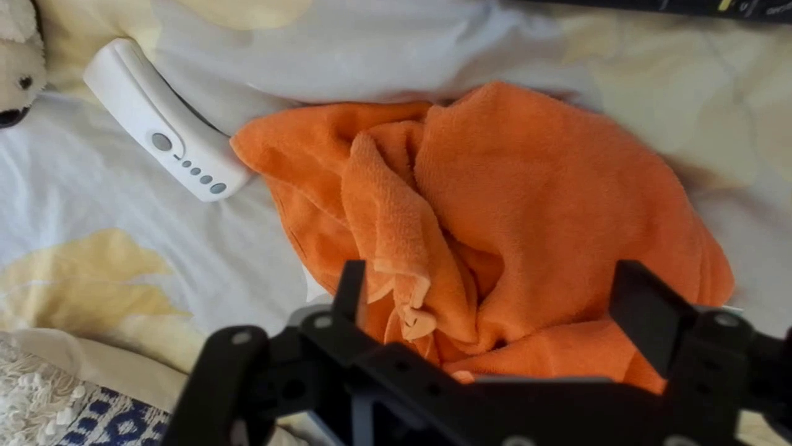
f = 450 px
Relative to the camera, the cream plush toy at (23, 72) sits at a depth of 301 millimetres.
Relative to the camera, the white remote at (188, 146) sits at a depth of 336 millimetres.
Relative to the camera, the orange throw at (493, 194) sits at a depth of 274 millimetres.
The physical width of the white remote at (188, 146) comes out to 46 millimetres.
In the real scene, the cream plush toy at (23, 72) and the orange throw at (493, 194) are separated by 318 millimetres, point to point.
